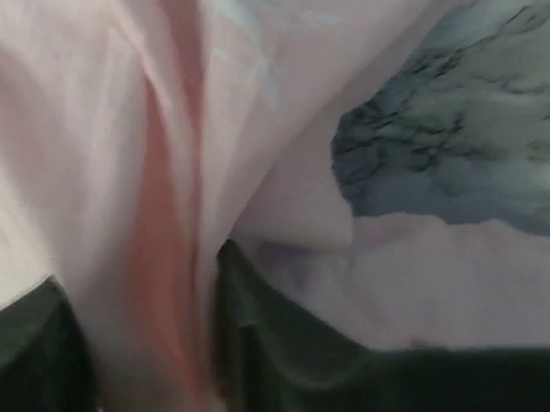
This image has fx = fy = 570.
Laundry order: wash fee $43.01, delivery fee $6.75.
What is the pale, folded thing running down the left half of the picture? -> Pink cloth
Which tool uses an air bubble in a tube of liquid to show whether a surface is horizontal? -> A spirit level
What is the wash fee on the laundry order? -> $43.01
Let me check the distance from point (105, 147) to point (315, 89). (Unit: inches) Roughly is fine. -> They're about 2 in apart.
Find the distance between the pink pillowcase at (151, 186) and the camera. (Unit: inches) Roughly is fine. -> Close to 5 in.
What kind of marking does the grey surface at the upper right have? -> It has dark, irregular veins like marble.
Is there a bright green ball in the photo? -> No
